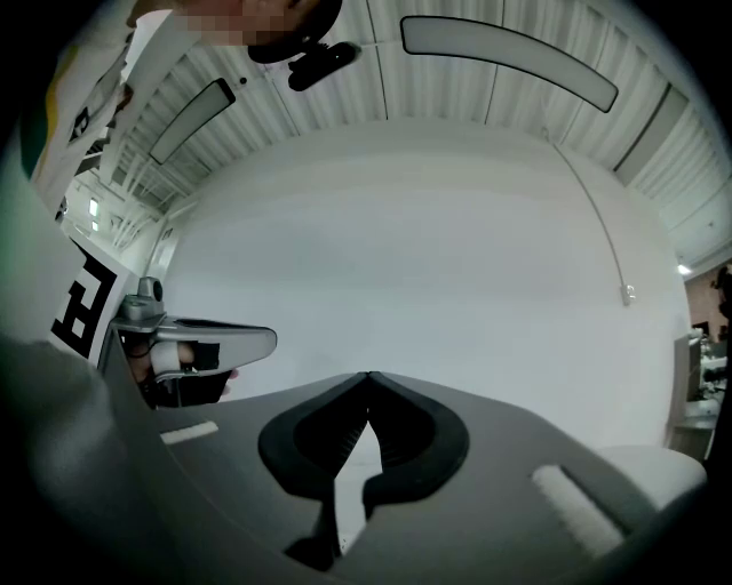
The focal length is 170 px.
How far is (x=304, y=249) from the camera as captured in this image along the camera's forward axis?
27.46 inches

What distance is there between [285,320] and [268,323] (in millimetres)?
84

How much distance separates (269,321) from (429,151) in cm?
116.8

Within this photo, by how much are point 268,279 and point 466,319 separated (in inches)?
30.76

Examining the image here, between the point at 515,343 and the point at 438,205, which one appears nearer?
the point at 515,343

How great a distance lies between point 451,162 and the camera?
0.736 meters

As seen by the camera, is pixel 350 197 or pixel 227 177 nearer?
pixel 350 197

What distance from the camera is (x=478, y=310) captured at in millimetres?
510

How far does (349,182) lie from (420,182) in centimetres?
34.8

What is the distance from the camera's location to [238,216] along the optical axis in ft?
2.941

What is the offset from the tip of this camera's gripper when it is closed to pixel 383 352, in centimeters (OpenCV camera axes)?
(5.4, 15.1, 41.3)

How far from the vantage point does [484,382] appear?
1.435ft

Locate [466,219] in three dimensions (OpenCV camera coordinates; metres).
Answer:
(0.393, -0.273, 0.618)

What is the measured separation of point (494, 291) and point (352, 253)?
532 mm

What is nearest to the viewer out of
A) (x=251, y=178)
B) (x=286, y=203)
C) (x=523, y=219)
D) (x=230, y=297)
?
(x=523, y=219)

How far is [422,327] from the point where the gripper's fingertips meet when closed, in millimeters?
460

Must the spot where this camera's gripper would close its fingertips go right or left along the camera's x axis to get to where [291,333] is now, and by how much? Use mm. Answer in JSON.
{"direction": "left", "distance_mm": 277}

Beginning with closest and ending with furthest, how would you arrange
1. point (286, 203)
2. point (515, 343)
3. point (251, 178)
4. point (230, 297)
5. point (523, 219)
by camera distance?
1. point (515, 343)
2. point (523, 219)
3. point (230, 297)
4. point (286, 203)
5. point (251, 178)

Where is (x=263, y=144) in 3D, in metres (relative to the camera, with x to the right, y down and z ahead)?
(-1.013, -1.382, 1.227)

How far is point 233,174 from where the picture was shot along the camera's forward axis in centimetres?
117.1

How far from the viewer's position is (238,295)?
69.4 cm

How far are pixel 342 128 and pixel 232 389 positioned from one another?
5.736 ft

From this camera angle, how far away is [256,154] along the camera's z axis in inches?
46.96

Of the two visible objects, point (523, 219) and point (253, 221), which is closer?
point (523, 219)

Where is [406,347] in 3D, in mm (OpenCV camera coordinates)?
(118, 188, 512)

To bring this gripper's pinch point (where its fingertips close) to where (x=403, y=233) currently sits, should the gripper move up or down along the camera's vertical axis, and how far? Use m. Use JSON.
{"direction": "up", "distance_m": 0.260}

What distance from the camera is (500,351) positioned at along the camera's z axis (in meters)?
0.457
